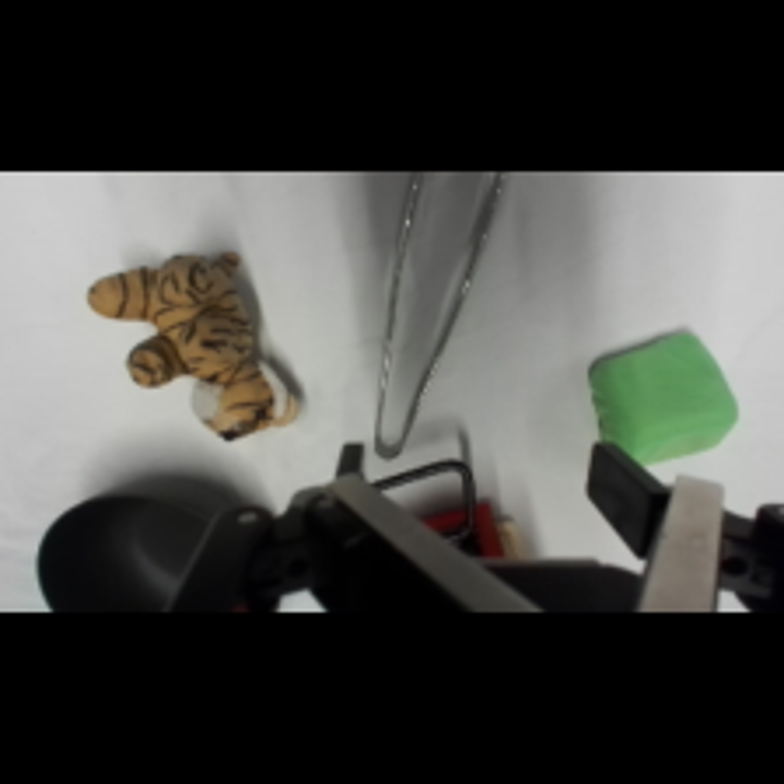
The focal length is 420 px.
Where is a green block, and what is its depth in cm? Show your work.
Location: (666, 397)
Opposite edges: (646, 349), (681, 455)
Size in pixels = √((681 − 646)² + (455 − 349)²) = 112 px
Physical size ≈ 7.4 cm
Distance = focal length × physical size / size in pixels = 420 × 7.4 / 112 = 27.8 cm
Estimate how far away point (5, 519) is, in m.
0.374
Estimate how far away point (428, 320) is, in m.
0.306
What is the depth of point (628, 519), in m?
0.125
